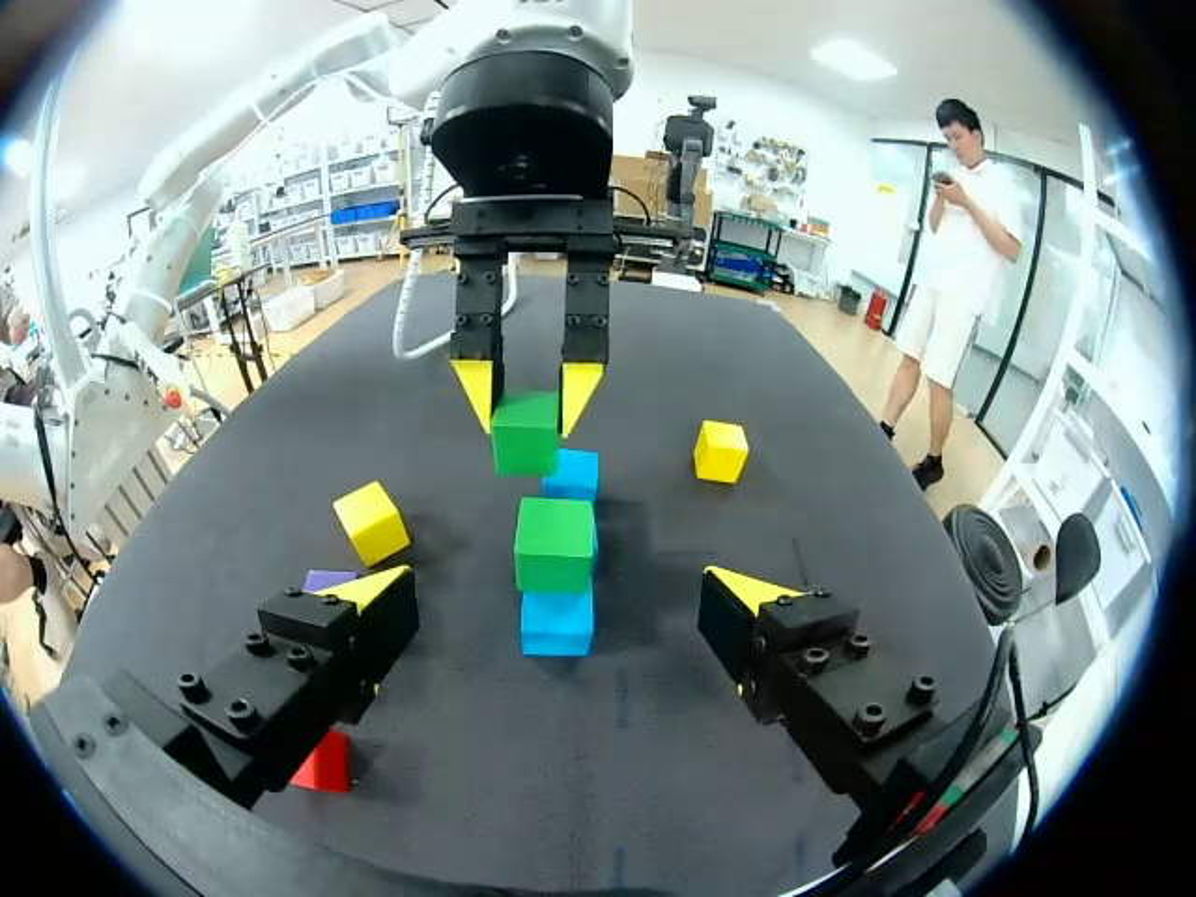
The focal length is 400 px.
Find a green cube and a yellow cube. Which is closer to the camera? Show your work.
Green cube: pixel (554, 531), depth ~ 15.2 cm
Yellow cube: pixel (367, 512), depth ~ 18.5 cm
Comparison: 15.2 < 18.5
Closer: green cube
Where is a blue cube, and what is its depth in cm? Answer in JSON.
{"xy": [557, 621], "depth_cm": 15.1}
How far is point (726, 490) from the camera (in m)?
0.257
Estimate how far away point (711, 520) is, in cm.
23.5
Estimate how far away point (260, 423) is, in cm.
28.3
